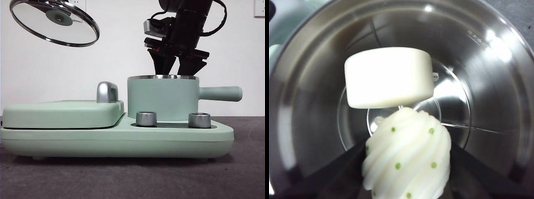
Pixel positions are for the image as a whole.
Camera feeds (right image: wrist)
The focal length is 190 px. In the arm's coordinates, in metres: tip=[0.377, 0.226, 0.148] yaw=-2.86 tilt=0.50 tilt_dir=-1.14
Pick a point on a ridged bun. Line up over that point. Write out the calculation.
Ridged bun: pixel (407, 159)
Going straight down, the gripper lands at: (406, 143)
Gap right in the image ≈ 0.003 m
Gap up in the image ≈ -0.004 m
Image right, in the arm's axes = (cos(yaw), sin(yaw)) = (cos(-2.86), sin(-2.86)) = (-0.961, -0.278)
Image up, in the arm's axes = (-sin(yaw), cos(yaw)) = (0.278, -0.961)
Move = gap right × image right + gap up × image up = 0.003 × (-0.961, -0.278) + (-0.004) × (0.278, -0.961) = (-0.004, 0.003) m
Goal = tip + move = (0.377, 0.226) + (-0.004, 0.003) = (0.373, 0.229) m
Distance to move = √((-0.004)² + 0.003²) = 0.005 m
Lined up before the move (within 0.02 m)? 0.005 < 0.02, so yes
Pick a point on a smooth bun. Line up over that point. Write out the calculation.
Smooth bun: pixel (389, 76)
Going straight down, the gripper lands at: (406, 143)
Gap right in the image ≈ -0.009 m
Gap up in the image ≈ 0.041 m
Image right, in the arm's axes = (cos(yaw), sin(yaw)) = (cos(-2.86), sin(-2.86)) = (-0.961, -0.278)
Image up, in the arm's axes = (-sin(yaw), cos(yaw)) = (0.278, -0.961)
Move = gap right × image right + gap up × image up = -0.009 × (-0.961, -0.278) + 0.041 × (0.278, -0.961) = (0.020, -0.037) m
Goal = tip + move = (0.377, 0.226) + (0.020, -0.037) = (0.397, 0.189) m
Distance to move = √(0.020² + (-0.037)²) = 0.042 m
Lined up before the move (within 0.02 m)? 0.042 ≥ 0.02, so no
